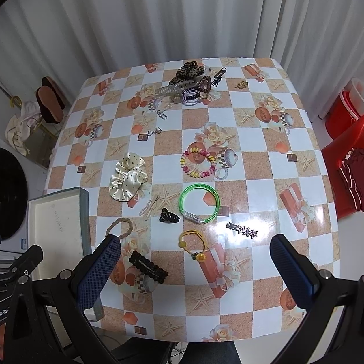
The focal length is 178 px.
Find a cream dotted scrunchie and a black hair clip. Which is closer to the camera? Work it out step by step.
Cream dotted scrunchie: pixel (127, 177), depth ~ 34.4 cm
Black hair clip: pixel (147, 267), depth ~ 30.2 cm
Depths: 30.2 < 34.4
Closer: black hair clip
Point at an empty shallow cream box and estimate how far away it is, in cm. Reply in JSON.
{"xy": [55, 234], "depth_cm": 32.3}
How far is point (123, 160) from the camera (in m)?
0.331
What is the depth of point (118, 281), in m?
0.298
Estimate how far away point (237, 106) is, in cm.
42.0
